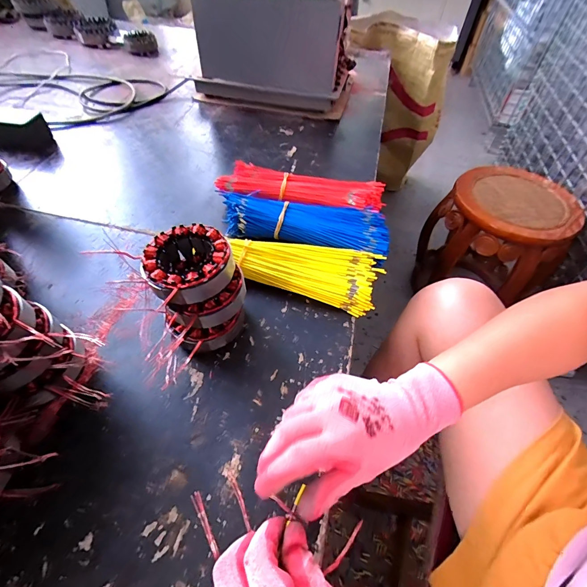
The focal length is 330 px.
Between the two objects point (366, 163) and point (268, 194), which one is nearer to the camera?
point (268, 194)

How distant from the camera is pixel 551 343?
0.969ft

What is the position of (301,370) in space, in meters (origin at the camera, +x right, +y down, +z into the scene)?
(0.009, 0.086, 0.375)

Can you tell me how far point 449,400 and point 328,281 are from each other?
20.2 centimetres

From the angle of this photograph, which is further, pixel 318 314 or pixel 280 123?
pixel 280 123

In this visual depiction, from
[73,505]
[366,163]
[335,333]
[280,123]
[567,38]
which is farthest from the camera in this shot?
[567,38]

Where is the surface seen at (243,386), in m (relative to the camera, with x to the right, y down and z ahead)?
(-0.055, 0.101, 0.366)

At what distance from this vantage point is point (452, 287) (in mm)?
470

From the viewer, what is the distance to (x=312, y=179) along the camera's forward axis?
54.1cm

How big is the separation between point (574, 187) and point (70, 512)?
1.231 metres

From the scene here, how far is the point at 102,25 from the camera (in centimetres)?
96.3

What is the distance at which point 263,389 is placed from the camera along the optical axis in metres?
0.363

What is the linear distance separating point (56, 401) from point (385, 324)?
905 millimetres

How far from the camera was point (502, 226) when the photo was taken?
0.812 m

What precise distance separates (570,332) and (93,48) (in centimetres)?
126.1

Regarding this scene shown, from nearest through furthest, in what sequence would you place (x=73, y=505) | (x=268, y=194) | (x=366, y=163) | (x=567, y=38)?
(x=73, y=505) < (x=268, y=194) < (x=366, y=163) < (x=567, y=38)

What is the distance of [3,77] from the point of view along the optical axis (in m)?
0.790

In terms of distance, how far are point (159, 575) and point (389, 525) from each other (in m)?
0.634

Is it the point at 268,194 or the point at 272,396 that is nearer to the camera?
the point at 272,396

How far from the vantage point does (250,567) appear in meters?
0.206

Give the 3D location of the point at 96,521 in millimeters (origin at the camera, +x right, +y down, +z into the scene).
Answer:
(-171, 198, 290)

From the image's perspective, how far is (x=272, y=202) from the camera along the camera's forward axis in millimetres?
501

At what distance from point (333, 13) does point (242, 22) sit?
0.594 feet
